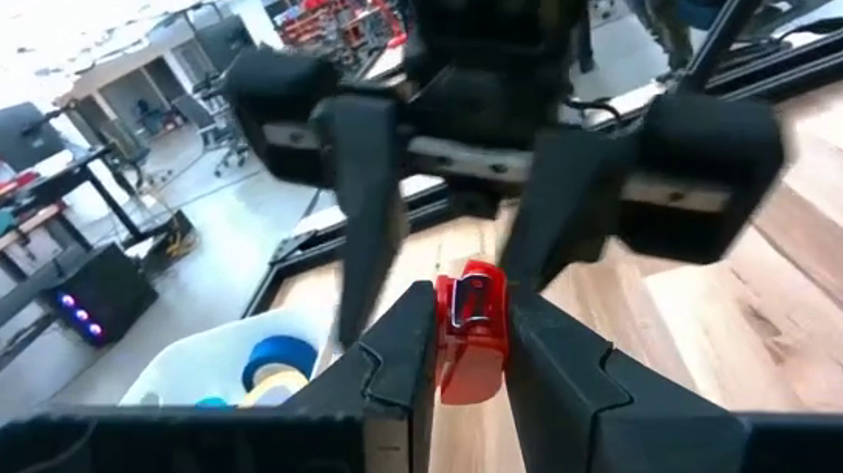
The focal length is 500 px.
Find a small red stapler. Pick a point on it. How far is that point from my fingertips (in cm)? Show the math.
Where the fingertips would meet: at (470, 316), depth ≈ 11.0 cm
Small red stapler: at (467, 351), depth ≈ 9.3 cm
Forward = object depth - fingertip depth = 9.3 - 11.0 = -1.7 cm
Right of the fingertips ≈ -0.2 cm
Down from the fingertips ≈ 0.4 cm
Distance = √(forward² + right² + down²) = √((-1.7)² + (-0.2)² + 0.4²) = 1.8 cm
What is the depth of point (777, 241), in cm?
35.6
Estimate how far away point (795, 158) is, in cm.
42.6
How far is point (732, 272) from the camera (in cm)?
35.2
